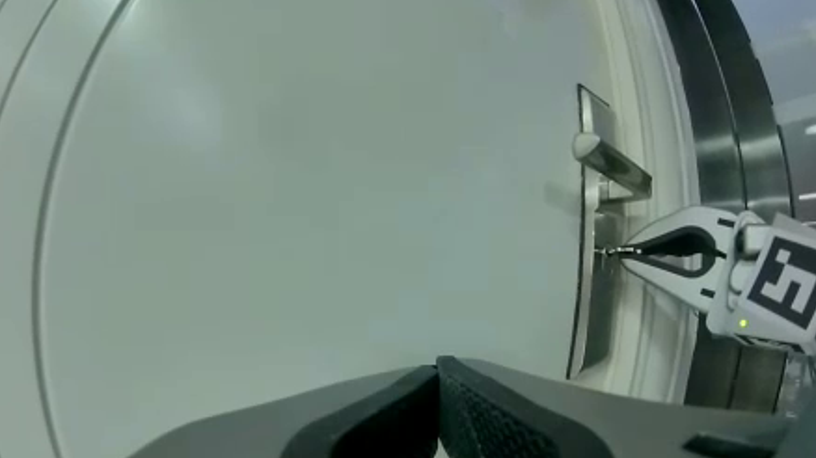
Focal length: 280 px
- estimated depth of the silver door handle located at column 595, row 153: 188 mm
